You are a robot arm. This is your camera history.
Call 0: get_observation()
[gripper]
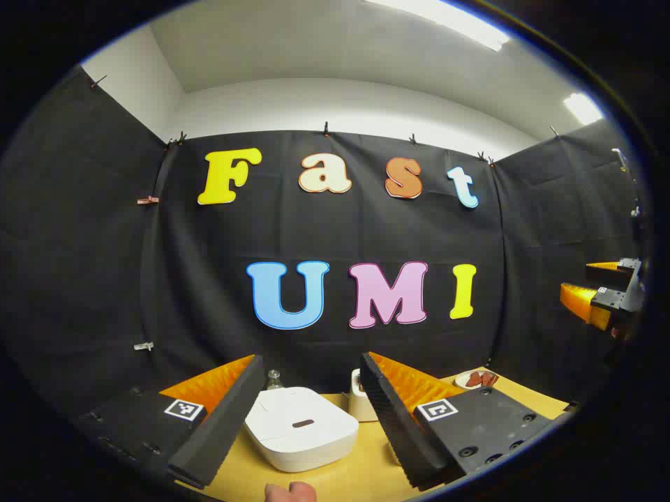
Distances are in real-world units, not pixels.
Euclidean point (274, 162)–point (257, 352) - 96.7 cm
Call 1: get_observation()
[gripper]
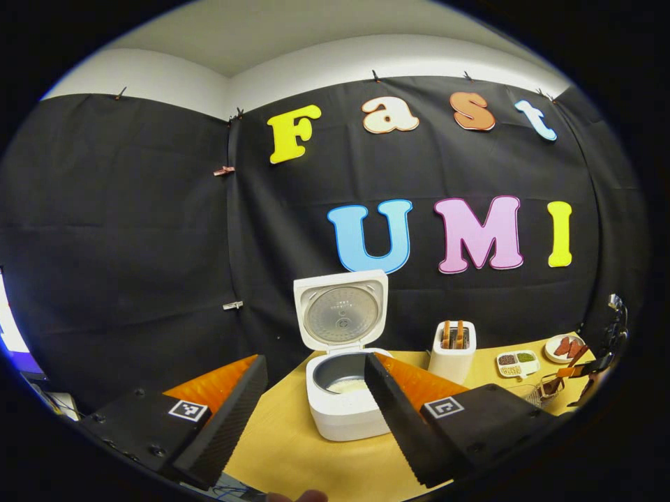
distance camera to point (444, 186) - 74.9 cm
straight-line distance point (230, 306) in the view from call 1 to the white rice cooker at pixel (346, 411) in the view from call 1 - 81.5 cm
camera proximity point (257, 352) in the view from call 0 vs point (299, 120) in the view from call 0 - point (257, 352) in the view from call 0
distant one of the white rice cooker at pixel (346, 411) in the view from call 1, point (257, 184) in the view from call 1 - point (257, 184) in the view from call 1
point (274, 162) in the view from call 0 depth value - 94.2 cm
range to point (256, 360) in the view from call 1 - 12.6 cm
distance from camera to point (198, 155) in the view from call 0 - 88.9 cm
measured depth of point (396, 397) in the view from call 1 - 8.3 cm
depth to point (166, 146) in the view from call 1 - 66.0 cm
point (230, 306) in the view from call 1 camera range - 93.2 cm
